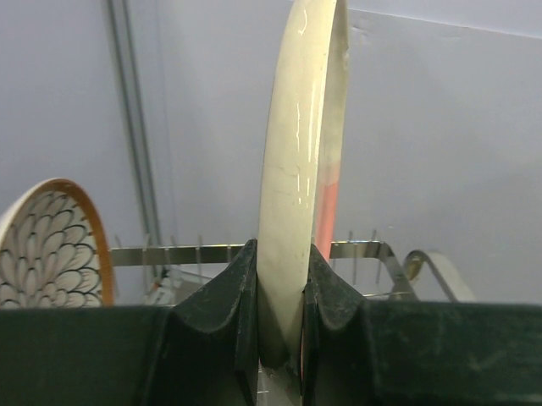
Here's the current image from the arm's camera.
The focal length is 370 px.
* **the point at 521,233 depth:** 62cm
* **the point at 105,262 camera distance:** 36cm
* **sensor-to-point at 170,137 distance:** 69cm
